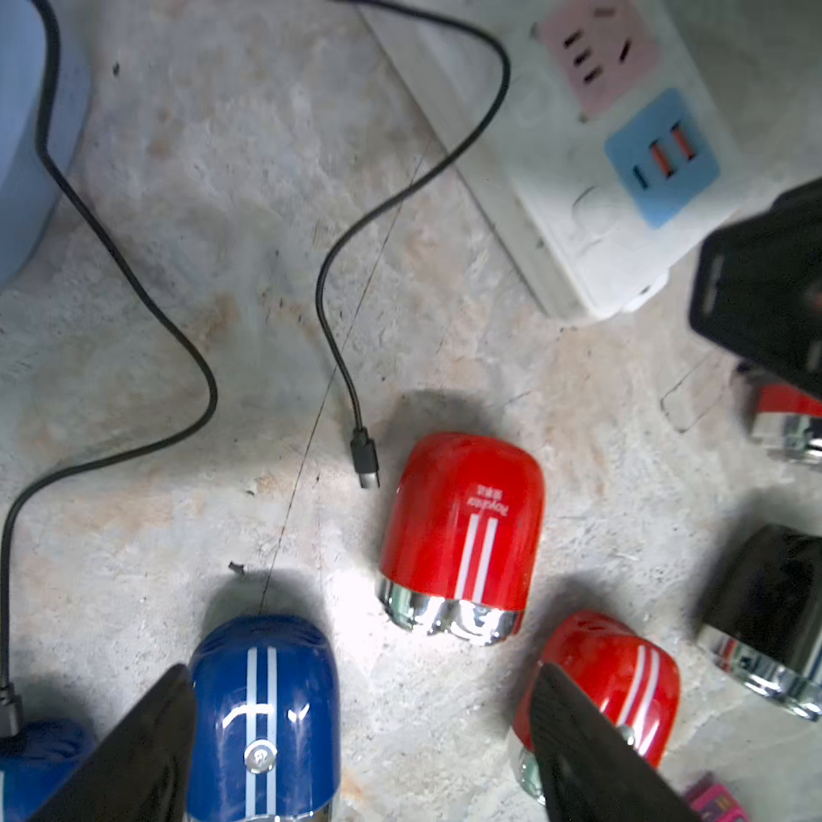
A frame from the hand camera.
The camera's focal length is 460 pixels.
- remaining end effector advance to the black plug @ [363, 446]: 9 cm
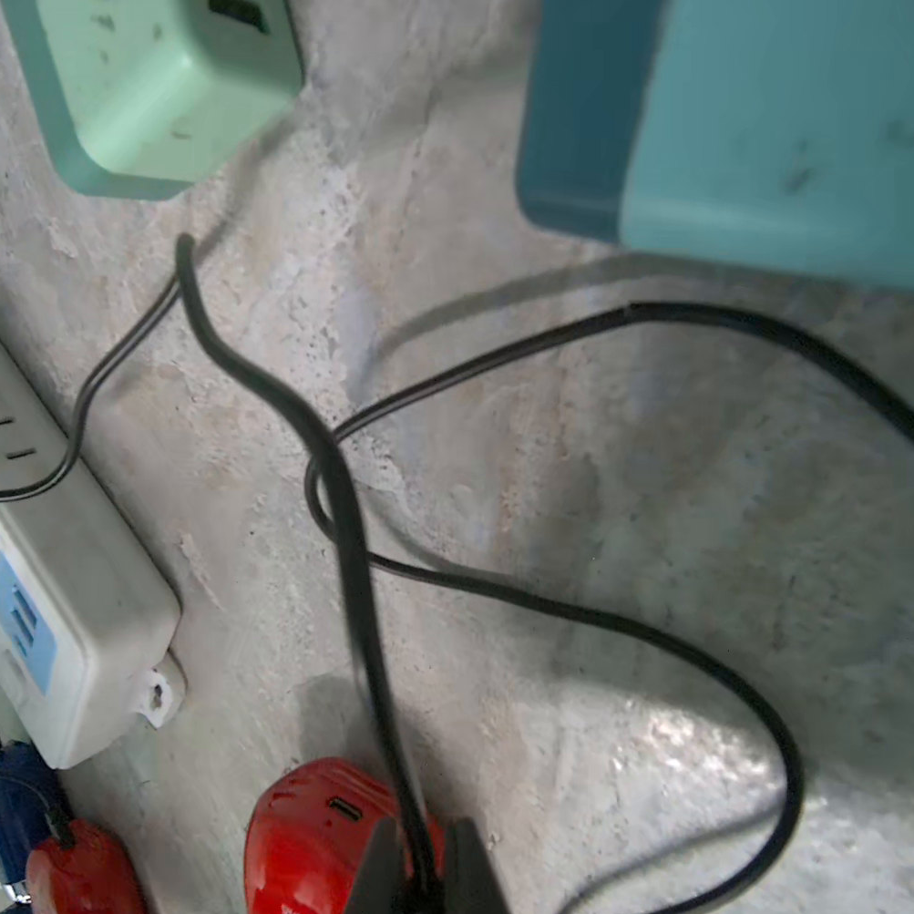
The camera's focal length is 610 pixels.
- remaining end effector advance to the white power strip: 8 cm
